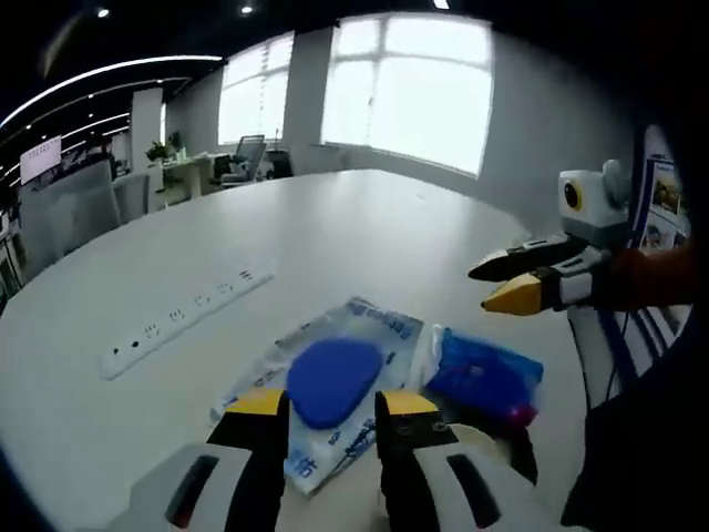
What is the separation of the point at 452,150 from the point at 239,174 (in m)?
2.106

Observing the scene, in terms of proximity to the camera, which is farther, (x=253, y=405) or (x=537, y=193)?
(x=537, y=193)

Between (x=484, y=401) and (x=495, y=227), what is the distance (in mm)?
705

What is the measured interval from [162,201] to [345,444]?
3066mm

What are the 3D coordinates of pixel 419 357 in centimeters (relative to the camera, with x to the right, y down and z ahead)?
(8.4, 8.6, 24.5)

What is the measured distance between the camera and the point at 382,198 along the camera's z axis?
2.365 ft

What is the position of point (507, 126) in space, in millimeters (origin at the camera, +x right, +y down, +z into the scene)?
(1336, -1261, 1248)

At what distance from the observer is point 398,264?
1.320 ft

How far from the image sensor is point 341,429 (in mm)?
169

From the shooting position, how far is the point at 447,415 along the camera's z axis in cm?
18.4

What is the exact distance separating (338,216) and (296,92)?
8.824ft

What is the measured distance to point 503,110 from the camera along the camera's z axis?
3.908 feet

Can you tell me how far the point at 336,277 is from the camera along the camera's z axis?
0.358 metres

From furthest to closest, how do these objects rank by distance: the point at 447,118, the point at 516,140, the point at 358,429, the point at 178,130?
the point at 178,130 > the point at 447,118 > the point at 516,140 > the point at 358,429

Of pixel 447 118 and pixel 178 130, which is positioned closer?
pixel 447 118

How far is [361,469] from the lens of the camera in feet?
0.485

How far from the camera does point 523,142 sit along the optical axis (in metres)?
1.231

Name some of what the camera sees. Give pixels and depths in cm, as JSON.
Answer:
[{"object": "long white power strip", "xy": [183, 321], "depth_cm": 25.7}, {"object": "blue oval lid", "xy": [332, 377], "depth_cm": 20.6}, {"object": "white round table", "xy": [366, 233], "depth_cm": 49.3}, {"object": "blue tissue pack", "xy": [482, 377], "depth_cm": 18.6}]
